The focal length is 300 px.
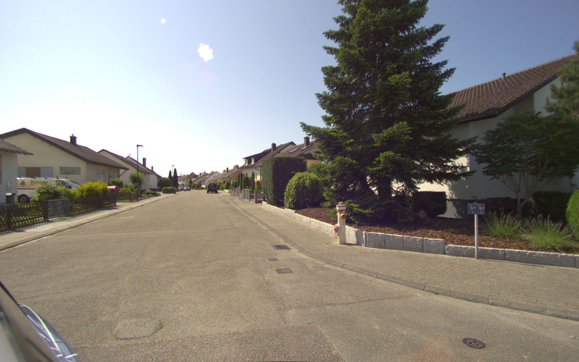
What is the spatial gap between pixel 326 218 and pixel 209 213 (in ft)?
26.4

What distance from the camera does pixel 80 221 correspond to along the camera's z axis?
43.2 ft

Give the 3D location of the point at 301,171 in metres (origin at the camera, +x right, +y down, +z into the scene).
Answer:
(0.96, -0.45, 17.27)

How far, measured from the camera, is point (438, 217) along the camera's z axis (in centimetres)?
1079

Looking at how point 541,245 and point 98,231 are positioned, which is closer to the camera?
point 541,245

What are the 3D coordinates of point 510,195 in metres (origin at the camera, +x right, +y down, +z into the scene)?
(9.20, 0.63, 12.29)

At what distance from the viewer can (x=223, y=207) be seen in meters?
21.4

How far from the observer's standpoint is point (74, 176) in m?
29.3

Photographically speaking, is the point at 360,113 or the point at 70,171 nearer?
the point at 360,113

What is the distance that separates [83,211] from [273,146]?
43415mm

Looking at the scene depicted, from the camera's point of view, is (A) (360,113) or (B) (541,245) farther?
(A) (360,113)

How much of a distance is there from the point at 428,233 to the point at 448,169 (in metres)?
3.91

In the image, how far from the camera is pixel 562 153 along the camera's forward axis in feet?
25.5

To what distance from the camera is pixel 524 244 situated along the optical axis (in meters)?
6.21

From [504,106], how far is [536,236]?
19.5ft

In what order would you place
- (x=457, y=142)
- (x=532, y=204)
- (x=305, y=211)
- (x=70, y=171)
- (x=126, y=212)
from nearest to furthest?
(x=457, y=142) < (x=532, y=204) < (x=305, y=211) < (x=126, y=212) < (x=70, y=171)

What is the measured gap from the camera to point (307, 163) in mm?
17523

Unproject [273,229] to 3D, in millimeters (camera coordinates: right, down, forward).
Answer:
(-390, 1676, 10597)

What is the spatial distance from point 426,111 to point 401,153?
1.93 m

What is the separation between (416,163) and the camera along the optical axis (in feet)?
30.1

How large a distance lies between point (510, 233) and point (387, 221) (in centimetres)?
343

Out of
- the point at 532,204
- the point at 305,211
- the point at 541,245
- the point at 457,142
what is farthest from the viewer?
the point at 305,211

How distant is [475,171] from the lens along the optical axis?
954 centimetres
